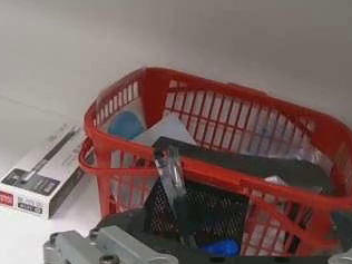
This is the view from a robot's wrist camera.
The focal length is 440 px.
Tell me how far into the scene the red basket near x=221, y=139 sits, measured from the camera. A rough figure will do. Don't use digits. Fifty-two centimetres.
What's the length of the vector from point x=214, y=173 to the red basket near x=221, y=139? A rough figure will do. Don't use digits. Nineteen centimetres.
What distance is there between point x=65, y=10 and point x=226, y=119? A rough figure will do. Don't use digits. Twenty-three centimetres.
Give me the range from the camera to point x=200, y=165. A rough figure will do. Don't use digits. Thirty-four centimetres.
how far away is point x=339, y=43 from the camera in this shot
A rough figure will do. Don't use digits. Forty-five centimetres.
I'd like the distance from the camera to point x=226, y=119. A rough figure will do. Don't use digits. Fifty-one centimetres.
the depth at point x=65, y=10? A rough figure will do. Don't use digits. Fifty-three centimetres.
